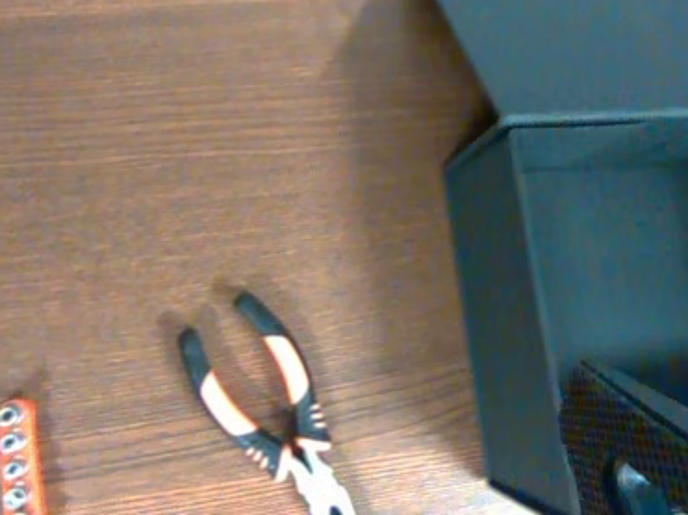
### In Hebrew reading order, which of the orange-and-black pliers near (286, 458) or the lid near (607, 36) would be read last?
the orange-and-black pliers

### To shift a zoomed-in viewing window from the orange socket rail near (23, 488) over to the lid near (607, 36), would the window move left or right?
right

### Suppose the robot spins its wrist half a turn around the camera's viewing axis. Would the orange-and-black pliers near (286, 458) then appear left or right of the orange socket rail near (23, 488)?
left

